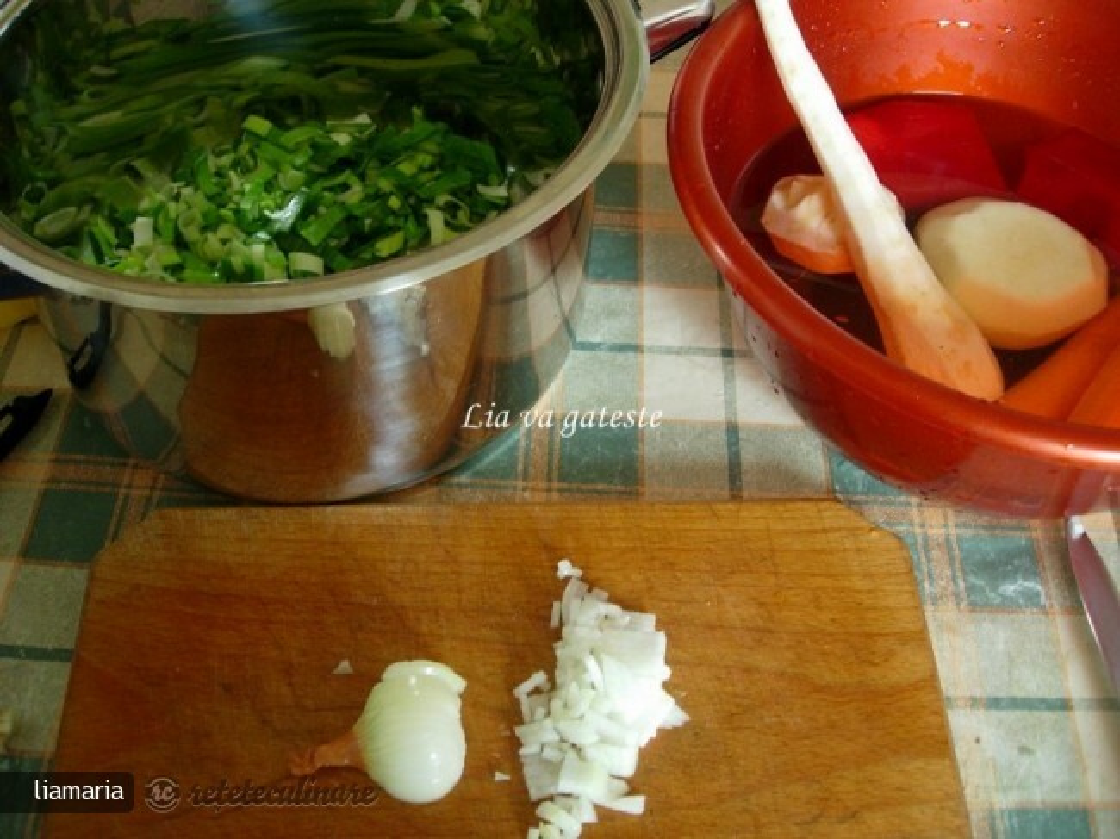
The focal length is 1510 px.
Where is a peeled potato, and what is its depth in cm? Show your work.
Location: (1014, 269)
Opposite edges: (919, 221), (1096, 312)
Size in the image = sqrt((1096 - 919)^2 + (312 - 221)^2) = 199 px
Physical size: about 7.3 cm
Distance = focal length * physical size / size in the image = 1510 * 7.3 / 199 = 55.4 cm
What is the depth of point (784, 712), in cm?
50.2
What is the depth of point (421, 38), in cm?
62.5
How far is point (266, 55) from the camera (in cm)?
62.9
